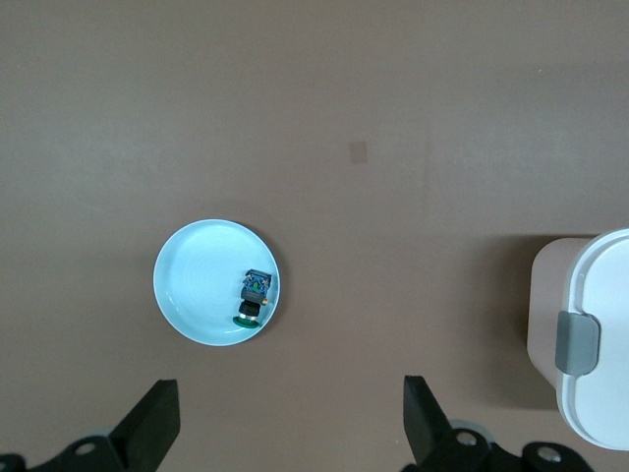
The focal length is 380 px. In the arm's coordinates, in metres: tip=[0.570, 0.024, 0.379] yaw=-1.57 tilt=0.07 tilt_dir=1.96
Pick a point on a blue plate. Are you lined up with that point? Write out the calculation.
Blue plate: at (197, 262)
Going straight down, the gripper lands at: (328, 252)
Gap right in the image: about -0.193 m
Gap up in the image: about -0.012 m
Image right, in the arm's axes = (cos(yaw), sin(yaw)) = (cos(-1.57), sin(-1.57)) = (0.001, -1.000)
Image up, in the arm's axes = (-sin(yaw), cos(yaw)) = (1.000, 0.001)
Move = gap right * image right + gap up * image up = -0.193 * (0.001, -1.000) + (-0.012) * (1.000, 0.001) = (-0.012, 0.193) m
Target = tip + move = (0.570, 0.024) + (-0.012, 0.193) = (0.558, 0.217) m
Distance to move = sqrt((-0.012)^2 + 0.193^2) = 0.193 m
Lined up (within 0.02 m)? 0.193 >= 0.02, so no
